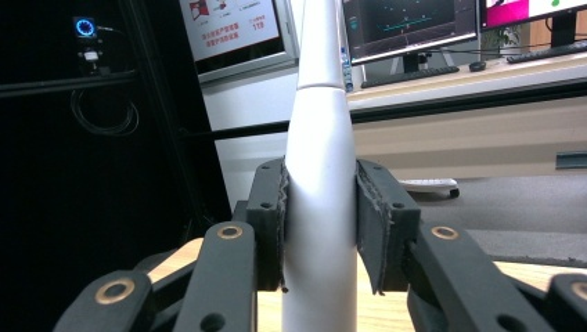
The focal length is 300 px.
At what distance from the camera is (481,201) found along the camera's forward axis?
1.577 m

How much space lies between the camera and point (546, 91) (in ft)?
2.822

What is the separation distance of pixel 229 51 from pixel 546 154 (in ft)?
4.525

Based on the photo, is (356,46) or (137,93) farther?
(356,46)

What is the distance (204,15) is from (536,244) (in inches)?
69.00

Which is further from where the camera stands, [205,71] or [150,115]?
[205,71]

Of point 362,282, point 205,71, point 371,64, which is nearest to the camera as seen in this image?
point 362,282

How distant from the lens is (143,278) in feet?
0.193

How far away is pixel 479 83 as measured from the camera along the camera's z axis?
989 millimetres

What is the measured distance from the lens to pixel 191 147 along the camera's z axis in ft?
4.514

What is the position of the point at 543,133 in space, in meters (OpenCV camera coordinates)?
(0.897, -0.116, 1.069)

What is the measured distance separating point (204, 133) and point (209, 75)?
15.31 inches

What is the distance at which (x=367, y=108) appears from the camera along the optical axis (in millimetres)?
1134

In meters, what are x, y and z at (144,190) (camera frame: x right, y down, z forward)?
(-0.659, 0.109, 1.334)

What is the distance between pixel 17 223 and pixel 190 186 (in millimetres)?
601

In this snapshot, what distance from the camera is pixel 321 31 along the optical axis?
114 millimetres

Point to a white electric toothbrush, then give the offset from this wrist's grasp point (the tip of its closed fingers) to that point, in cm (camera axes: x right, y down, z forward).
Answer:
(317, 180), offset (-0.1, -0.2, -1.7)

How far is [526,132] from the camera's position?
3.567 ft
